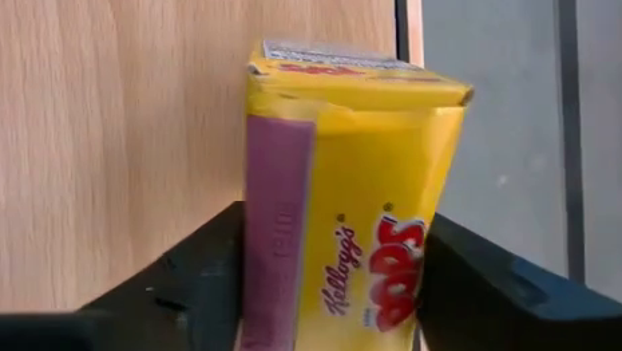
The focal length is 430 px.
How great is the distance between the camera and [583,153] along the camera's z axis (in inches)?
56.97

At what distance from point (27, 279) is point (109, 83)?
0.089 m

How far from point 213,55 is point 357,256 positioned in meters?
0.142

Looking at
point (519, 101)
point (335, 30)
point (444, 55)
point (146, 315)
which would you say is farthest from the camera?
point (519, 101)

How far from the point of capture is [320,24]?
0.211 m

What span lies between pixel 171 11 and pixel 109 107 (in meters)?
0.051

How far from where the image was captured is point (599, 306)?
0.203ft

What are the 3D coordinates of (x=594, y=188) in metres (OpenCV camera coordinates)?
(0.941, 0.041, 1.473)

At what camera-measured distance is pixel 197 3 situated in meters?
0.192

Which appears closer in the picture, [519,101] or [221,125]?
[221,125]

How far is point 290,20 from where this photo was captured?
0.206m

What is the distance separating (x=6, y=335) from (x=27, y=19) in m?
0.183

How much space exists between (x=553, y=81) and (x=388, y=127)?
60.50 inches

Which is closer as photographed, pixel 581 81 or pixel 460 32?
pixel 460 32

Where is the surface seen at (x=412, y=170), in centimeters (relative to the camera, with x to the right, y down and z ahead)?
(1.8, -0.1, 7.9)

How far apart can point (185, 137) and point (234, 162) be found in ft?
0.084

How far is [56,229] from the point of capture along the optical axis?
0.182 meters

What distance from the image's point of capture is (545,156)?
1.396 metres

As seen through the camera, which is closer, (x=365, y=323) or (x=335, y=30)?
(x=365, y=323)

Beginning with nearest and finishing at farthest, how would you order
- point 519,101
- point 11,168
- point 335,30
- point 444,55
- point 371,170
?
point 371,170 → point 11,168 → point 335,30 → point 444,55 → point 519,101

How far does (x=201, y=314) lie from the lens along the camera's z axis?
0.067 m

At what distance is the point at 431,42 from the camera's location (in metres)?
1.236

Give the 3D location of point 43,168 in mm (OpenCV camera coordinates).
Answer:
(-113, -3, 178)
